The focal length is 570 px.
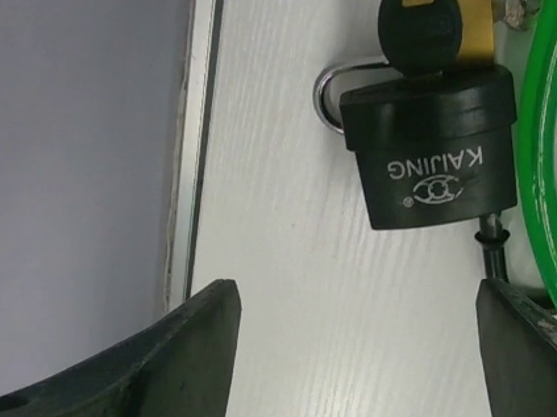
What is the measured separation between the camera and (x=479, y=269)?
0.219 metres

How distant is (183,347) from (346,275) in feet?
0.464

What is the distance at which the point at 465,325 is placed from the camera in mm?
230

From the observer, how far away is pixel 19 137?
18.8cm

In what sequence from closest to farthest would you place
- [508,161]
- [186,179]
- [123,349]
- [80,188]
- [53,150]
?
1. [123,349]
2. [508,161]
3. [53,150]
4. [80,188]
5. [186,179]

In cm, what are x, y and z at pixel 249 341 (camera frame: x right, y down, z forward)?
(-1.2, 6.2, 26.7)

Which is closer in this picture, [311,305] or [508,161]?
[508,161]

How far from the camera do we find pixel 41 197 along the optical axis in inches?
8.16

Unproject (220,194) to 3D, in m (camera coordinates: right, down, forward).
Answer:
(-0.023, -0.006, 0.243)

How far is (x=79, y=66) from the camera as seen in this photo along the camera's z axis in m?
0.204

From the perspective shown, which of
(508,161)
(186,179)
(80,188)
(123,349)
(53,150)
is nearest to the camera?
(123,349)

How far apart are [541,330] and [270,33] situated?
15.1 centimetres

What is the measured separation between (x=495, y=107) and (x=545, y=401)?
4.43 inches

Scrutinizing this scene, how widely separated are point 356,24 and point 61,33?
96 mm

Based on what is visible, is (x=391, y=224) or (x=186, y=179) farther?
(x=186, y=179)

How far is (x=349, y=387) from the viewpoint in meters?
0.260

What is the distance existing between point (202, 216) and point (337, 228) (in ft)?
0.194

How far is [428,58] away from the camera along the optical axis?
18.0cm

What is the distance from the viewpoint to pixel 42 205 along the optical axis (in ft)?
0.684

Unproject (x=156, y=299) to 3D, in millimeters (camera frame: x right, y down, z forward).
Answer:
(-57, 43, 282)

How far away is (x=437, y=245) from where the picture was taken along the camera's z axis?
221 millimetres

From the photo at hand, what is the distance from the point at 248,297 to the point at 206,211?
0.143 feet

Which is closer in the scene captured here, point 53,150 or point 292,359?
point 53,150
